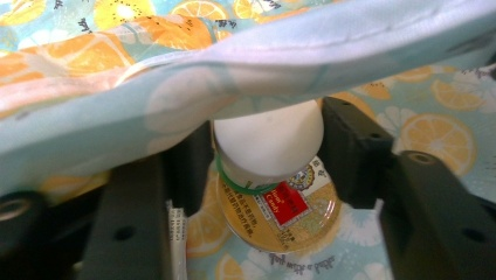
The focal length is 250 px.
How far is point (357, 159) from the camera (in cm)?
7.1
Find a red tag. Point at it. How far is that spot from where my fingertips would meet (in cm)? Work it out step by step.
Where the fingertips would meet: at (259, 129), depth ≈ 10.8 cm
Red tag: at (284, 201), depth ≈ 13.7 cm
Forward = object depth - fingertip depth = 13.7 - 10.8 = 2.9 cm
Right of the fingertips ≈ 1.5 cm
Down from the fingertips ≈ 3.8 cm
Straight-line distance = sqrt(forward^2 + right^2 + down^2) = sqrt(2.9^2 + 1.5^2 + 3.8^2) = 5.0 cm
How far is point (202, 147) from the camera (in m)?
0.081
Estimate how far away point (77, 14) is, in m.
0.195
